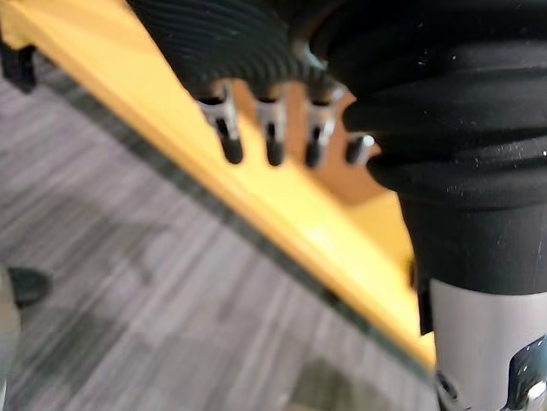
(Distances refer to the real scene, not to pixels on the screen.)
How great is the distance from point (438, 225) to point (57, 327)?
1.881 feet

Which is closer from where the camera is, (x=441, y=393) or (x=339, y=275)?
(x=441, y=393)

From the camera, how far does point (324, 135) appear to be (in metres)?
0.154

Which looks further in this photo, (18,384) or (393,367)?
(393,367)

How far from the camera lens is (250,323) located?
24.19 inches

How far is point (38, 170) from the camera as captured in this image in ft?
1.623

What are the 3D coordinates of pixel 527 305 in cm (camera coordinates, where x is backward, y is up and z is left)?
(-6.1, -2.5, -6.3)

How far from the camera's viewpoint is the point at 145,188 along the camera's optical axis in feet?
1.941

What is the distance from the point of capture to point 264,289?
2.194ft

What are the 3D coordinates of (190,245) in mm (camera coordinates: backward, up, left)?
(-602, -92, 189)

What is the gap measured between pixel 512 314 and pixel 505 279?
0.42 inches

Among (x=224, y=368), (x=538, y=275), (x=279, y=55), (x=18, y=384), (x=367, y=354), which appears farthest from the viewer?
(x=367, y=354)

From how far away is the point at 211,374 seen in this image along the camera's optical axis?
530 mm

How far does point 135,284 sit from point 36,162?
28.8cm

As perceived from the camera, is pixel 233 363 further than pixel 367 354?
No

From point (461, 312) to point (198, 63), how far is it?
110 millimetres

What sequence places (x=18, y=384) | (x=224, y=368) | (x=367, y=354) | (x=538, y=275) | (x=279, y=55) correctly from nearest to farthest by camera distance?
1. (x=538, y=275)
2. (x=279, y=55)
3. (x=18, y=384)
4. (x=224, y=368)
5. (x=367, y=354)

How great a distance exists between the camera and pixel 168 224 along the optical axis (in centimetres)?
59.2

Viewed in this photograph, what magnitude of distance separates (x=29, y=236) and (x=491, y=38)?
614mm

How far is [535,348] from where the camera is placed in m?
0.065

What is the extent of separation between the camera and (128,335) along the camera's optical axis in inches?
18.86

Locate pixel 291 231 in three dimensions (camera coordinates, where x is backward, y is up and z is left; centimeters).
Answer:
(-51.7, -5.2, -3.7)
